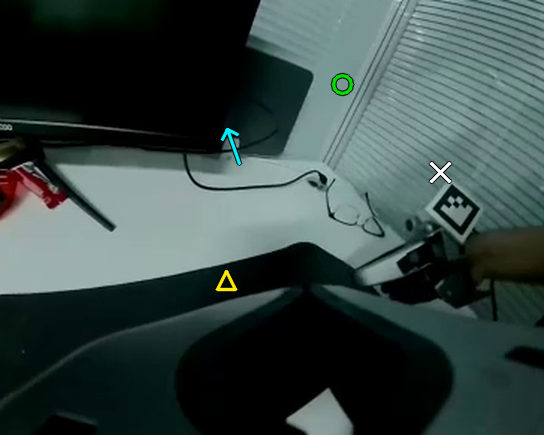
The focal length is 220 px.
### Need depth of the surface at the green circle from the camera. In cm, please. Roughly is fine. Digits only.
56

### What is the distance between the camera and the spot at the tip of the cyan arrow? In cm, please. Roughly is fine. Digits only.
47

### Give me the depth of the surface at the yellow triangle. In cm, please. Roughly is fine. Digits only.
29

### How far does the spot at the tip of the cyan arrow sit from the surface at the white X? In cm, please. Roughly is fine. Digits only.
53

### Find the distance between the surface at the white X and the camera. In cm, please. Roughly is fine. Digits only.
47

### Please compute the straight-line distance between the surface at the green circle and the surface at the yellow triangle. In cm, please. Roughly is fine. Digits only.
60

